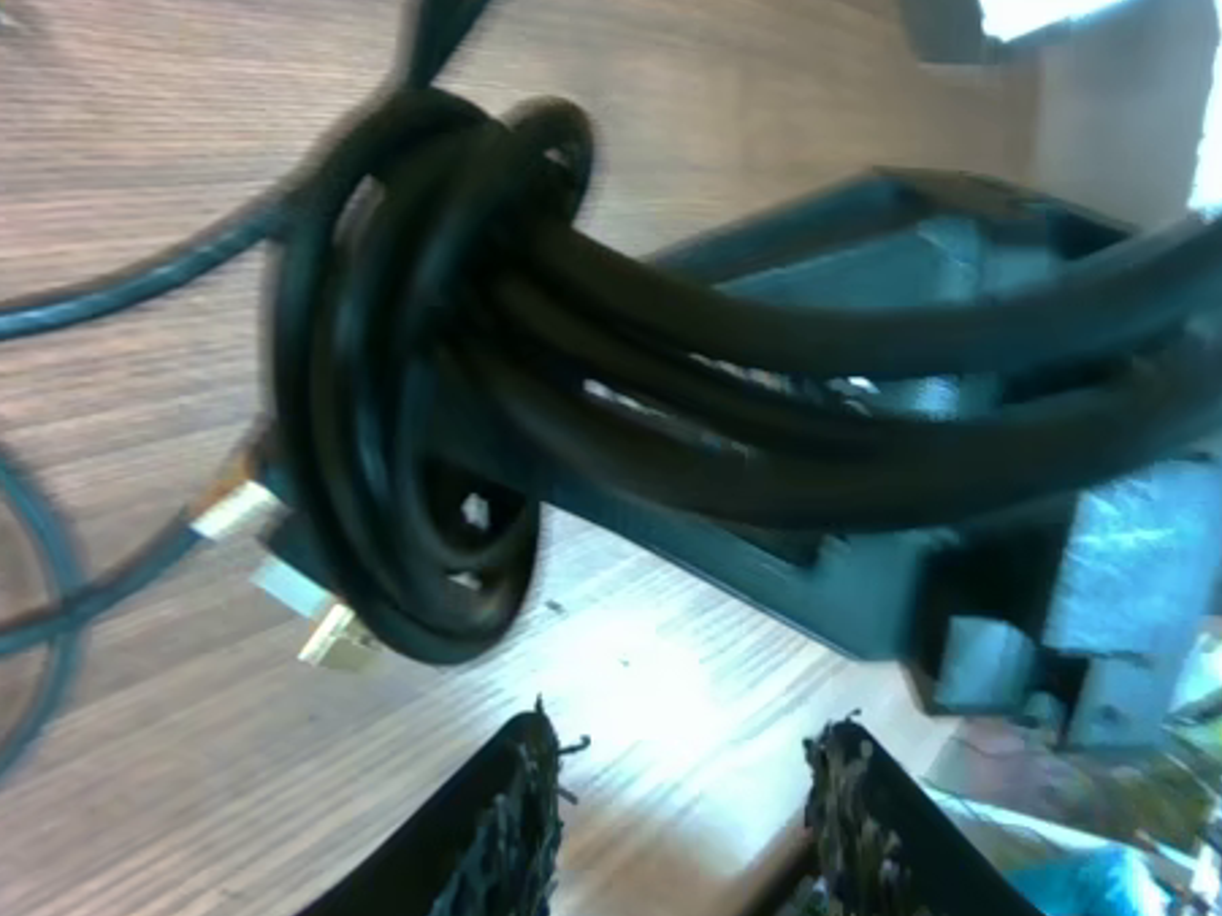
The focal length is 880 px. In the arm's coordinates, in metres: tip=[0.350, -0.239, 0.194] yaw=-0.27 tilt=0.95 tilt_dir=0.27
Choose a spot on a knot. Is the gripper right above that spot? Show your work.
Knot: pixel (437, 180)
Where the gripper would land: (87, 556)
Gap right in the image ≈ -0.016 m (measured in the arm's xy plane; from this camera angle, the point appears right of the landing spot)
Gap up in the image ≈ 0.063 m
Image right, in the arm's axes = (cos(yaw), sin(yaw)) = (cos(-0.27), sin(-0.27)) = (0.964, -0.267)
Image up, in the arm's axes = (-sin(yaw), cos(yaw)) = (0.267, 0.964)
Move = gap right × image right + gap up × image up = -0.016 × (0.964, -0.267) + 0.063 × (0.267, 0.964) = (0.001, 0.065) m
Target = tip + move = (0.350, -0.239) + (0.001, 0.065) = (0.351, -0.174) m
Length of the move = √(0.001² + 0.065²) = 0.065 m
Lined up (within 0.02 m)? 0.065 ≥ 0.02, so no
